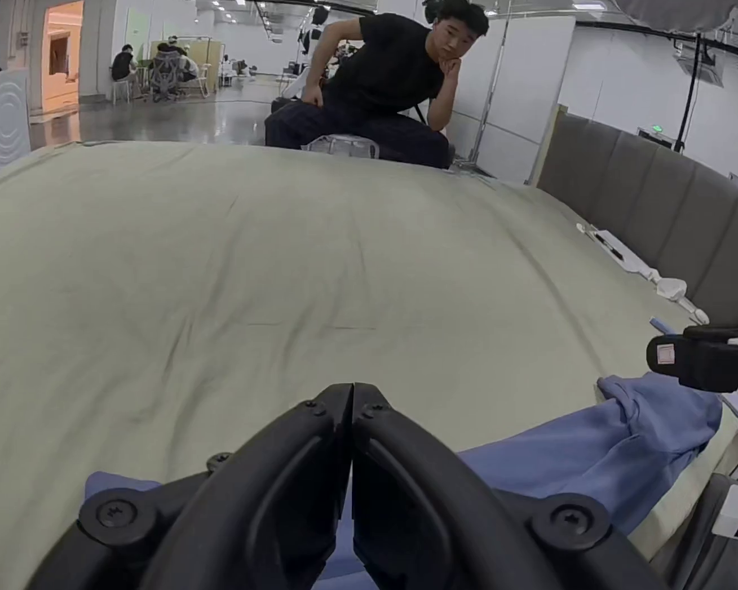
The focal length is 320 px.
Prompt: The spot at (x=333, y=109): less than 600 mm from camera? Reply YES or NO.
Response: NO.

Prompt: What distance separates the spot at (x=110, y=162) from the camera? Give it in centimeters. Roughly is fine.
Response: Roughly 60 cm.

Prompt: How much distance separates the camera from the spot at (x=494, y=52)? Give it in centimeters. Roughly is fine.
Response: Roughly 265 cm.

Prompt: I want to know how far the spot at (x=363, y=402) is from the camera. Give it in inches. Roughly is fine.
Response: Roughly 4 in.

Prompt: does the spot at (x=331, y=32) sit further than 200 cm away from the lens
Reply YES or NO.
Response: NO.

